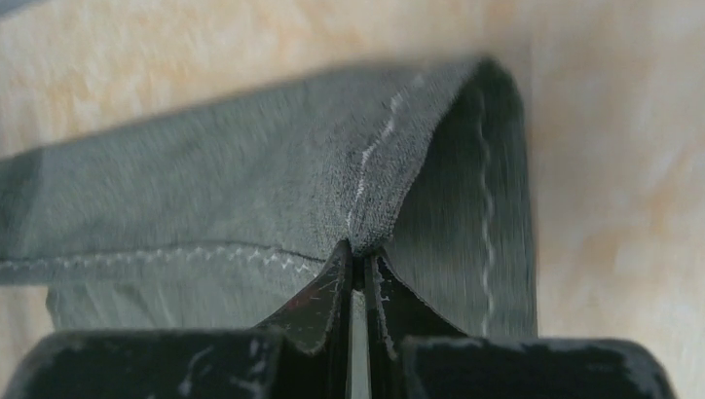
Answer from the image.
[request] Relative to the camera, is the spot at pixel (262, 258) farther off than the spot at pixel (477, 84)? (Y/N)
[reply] Y.
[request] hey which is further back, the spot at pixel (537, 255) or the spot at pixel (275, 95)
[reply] spot at pixel (275, 95)
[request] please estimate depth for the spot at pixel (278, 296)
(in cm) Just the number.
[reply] 26.0
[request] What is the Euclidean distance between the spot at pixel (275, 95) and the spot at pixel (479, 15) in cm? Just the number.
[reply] 12.3
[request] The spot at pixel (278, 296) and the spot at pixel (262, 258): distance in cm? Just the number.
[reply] 2.5
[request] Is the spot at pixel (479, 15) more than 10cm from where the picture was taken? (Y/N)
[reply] Y.
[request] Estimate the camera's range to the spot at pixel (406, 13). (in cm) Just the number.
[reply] 18.9
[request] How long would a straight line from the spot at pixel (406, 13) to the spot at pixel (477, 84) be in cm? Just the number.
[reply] 4.8
